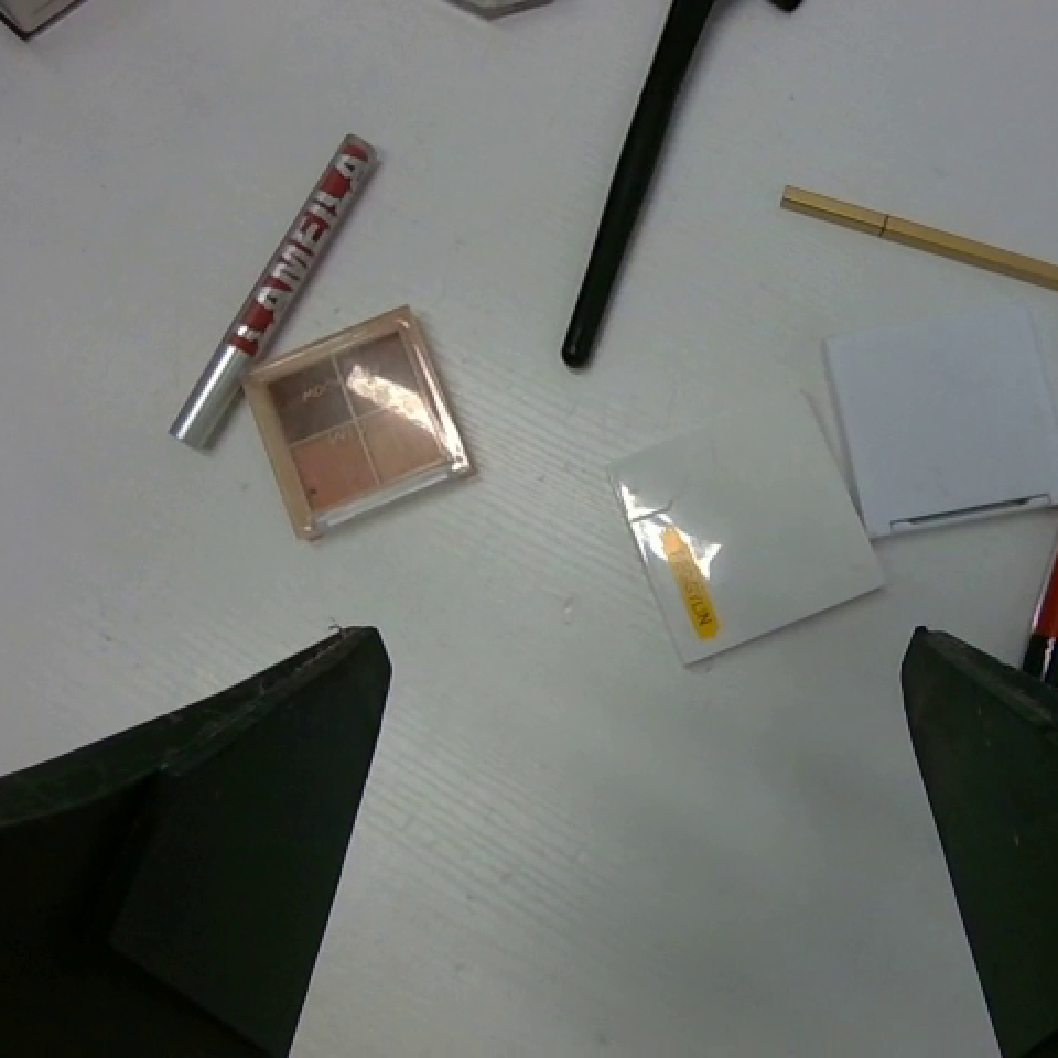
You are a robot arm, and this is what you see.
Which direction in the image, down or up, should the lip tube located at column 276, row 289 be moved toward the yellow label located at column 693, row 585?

down

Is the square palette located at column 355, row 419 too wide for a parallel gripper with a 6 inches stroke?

Nope.

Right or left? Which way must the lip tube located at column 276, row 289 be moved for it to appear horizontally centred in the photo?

right

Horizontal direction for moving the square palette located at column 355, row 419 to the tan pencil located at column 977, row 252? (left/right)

right

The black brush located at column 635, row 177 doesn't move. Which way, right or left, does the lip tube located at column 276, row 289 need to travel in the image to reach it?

right

